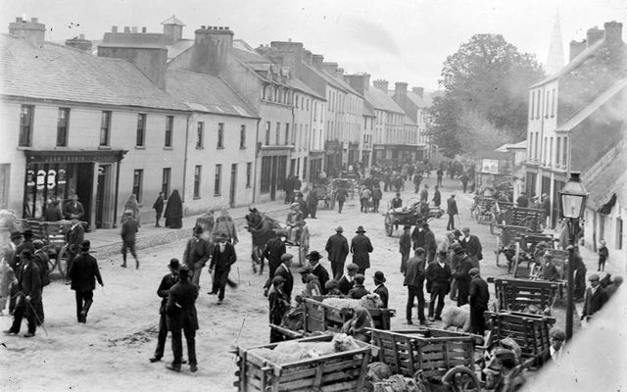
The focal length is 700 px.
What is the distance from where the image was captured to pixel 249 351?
8.22 metres

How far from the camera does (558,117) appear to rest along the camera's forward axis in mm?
33406

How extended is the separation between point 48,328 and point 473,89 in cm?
5052

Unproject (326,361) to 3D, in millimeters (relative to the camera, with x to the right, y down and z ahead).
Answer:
(153, 1912, 8125)

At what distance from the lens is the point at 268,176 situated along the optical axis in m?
43.7

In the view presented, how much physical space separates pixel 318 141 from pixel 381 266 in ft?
122

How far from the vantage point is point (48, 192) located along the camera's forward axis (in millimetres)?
23234

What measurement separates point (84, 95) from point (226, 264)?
1211 centimetres

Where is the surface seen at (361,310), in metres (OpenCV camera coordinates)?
(0.70, 1.64, 10.07)

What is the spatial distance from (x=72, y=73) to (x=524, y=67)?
139 ft

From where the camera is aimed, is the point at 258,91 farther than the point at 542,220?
Yes

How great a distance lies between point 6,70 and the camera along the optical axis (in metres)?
21.6

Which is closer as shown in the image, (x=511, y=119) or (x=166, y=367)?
(x=166, y=367)

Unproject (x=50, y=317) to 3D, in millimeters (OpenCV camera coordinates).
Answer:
(-5123, 2356, 13664)

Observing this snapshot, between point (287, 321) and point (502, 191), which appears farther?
point (502, 191)

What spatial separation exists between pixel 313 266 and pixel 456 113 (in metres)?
48.6

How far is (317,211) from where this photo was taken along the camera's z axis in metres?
38.1

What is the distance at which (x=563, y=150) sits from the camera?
3184cm

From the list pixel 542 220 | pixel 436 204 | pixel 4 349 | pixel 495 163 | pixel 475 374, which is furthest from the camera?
pixel 495 163

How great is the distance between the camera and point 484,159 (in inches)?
1932

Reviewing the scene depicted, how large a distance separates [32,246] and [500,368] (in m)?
9.82

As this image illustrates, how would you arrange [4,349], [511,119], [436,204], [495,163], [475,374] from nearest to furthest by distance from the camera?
[475,374] → [4,349] → [436,204] → [495,163] → [511,119]

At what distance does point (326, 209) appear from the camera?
3953 cm
